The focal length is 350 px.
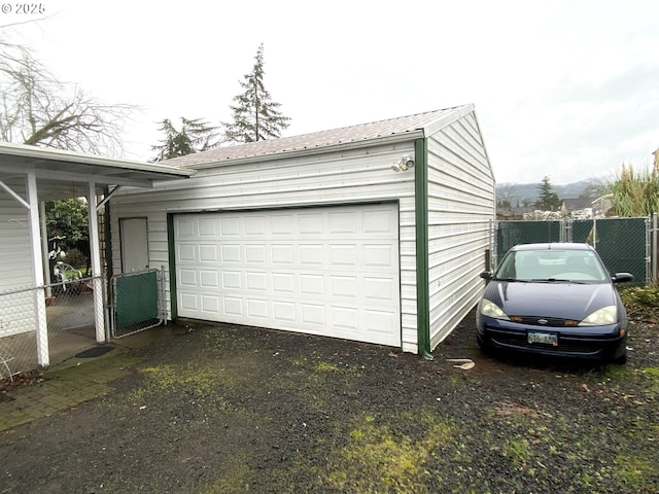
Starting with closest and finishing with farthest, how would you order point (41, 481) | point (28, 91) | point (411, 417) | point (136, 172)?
point (41, 481) → point (411, 417) → point (136, 172) → point (28, 91)

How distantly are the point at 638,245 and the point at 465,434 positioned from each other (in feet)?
28.2

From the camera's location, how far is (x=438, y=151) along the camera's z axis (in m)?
5.38

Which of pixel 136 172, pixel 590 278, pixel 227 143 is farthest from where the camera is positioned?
pixel 227 143

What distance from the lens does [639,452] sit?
2.70 metres

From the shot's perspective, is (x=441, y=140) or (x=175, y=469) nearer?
(x=175, y=469)

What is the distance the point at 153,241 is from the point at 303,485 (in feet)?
20.9

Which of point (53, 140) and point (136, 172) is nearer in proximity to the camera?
point (136, 172)

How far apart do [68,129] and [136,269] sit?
8.04 meters

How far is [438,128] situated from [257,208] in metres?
3.24

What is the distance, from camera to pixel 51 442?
10.3ft

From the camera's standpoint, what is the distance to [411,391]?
12.8 ft

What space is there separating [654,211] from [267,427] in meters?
10.7

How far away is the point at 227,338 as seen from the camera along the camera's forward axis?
6.08 m

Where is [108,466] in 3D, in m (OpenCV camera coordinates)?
(-1.72, 1.71, 2.76)

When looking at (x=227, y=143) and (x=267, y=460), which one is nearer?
(x=267, y=460)

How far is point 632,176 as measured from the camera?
9797mm

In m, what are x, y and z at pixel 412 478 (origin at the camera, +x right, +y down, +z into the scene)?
(0.58, 1.63, 2.48)

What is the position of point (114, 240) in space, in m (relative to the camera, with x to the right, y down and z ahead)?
(-4.92, -0.15, 8.09)

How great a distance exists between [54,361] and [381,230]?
17.1 ft

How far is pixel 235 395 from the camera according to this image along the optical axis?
12.9ft

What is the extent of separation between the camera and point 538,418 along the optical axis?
325cm

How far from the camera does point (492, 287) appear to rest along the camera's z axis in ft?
16.3
